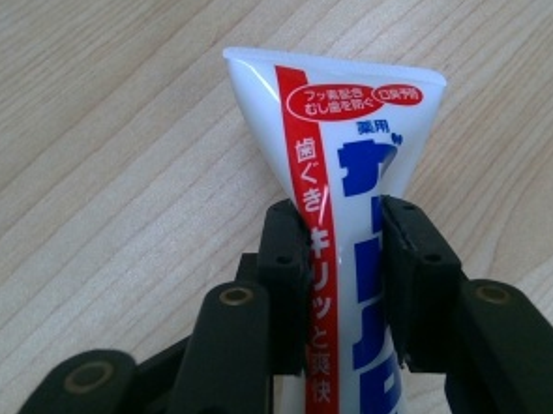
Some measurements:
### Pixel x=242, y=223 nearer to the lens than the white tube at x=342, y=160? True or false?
False.

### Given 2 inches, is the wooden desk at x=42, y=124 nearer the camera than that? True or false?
False.

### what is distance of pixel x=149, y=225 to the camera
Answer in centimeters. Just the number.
13

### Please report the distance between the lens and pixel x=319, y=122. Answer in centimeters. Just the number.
9

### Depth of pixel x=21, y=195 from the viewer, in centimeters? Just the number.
13

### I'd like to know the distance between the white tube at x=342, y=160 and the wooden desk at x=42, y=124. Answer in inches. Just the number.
4

